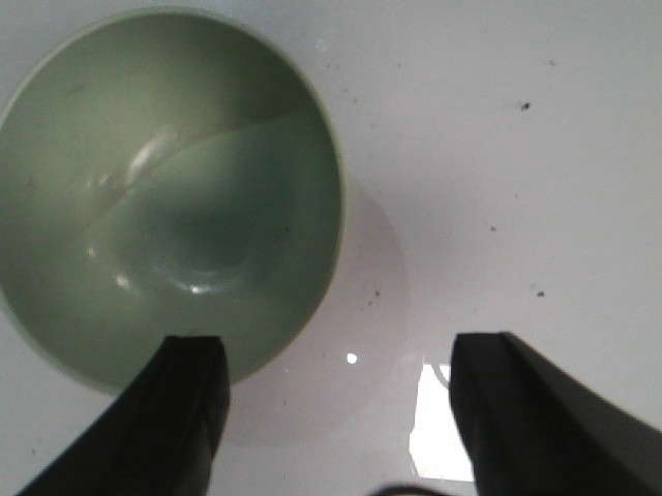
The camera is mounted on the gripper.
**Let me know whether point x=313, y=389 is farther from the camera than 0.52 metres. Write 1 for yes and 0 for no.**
0

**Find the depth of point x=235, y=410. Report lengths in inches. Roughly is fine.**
9

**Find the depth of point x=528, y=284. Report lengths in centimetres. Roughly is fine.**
23

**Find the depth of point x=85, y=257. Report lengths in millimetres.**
231

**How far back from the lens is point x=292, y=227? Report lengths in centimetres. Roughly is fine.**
23

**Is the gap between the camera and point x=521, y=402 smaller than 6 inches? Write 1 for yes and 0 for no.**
1

